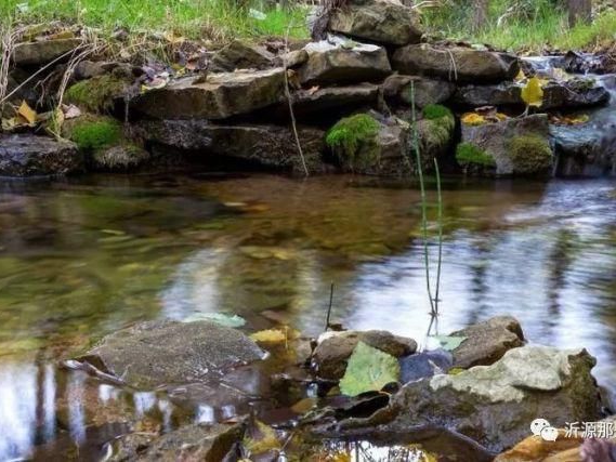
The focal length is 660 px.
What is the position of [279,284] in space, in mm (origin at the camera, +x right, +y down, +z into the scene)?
(-124, 234, 2908)

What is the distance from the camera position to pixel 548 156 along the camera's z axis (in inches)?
239

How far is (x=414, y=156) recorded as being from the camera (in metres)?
6.09

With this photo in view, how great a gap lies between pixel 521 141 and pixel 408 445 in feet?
16.4

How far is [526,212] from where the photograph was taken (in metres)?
4.52

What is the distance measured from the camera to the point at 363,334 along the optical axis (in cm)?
204

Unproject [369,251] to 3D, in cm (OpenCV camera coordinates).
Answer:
(33, 11, 350)

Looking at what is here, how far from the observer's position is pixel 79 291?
2.82 meters

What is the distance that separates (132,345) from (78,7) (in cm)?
596

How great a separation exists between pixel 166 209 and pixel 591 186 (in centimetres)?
362

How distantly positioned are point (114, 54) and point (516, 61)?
4.09 meters

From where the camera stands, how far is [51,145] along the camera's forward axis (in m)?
5.88

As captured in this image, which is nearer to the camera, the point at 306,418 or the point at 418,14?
the point at 306,418

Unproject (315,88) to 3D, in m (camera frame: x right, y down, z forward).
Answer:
(0.07, -1.35, 6.22)

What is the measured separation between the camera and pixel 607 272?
3095mm

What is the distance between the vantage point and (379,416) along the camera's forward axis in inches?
66.3

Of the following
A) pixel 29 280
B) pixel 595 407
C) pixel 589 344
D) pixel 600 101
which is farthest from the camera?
pixel 600 101

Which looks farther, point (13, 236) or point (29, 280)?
point (13, 236)

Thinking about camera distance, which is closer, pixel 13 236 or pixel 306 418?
pixel 306 418

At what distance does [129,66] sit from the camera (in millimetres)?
6366

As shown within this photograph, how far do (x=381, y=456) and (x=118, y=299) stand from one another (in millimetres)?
1511

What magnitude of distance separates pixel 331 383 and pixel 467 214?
274 cm

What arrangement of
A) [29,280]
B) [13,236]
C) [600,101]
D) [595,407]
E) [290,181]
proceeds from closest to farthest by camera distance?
[595,407]
[29,280]
[13,236]
[290,181]
[600,101]
